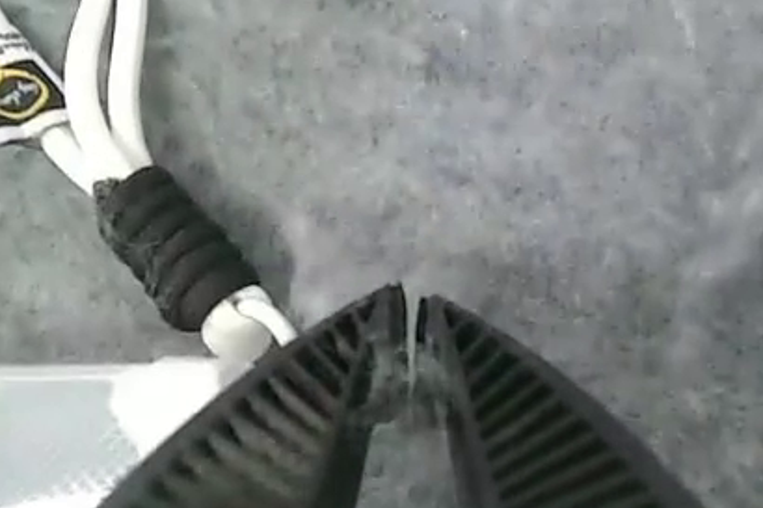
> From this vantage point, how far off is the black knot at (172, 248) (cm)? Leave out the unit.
15.0
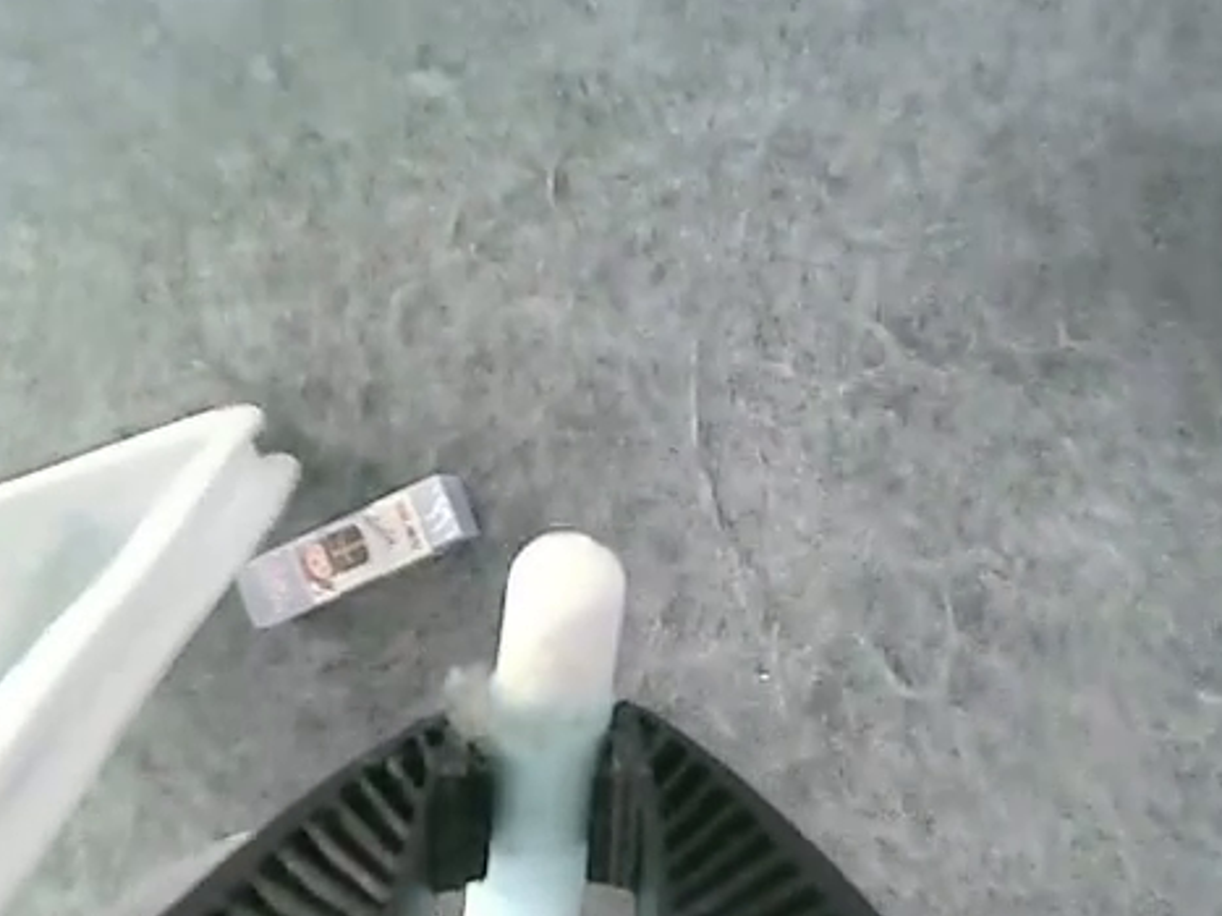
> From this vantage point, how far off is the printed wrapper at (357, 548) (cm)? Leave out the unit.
29.3
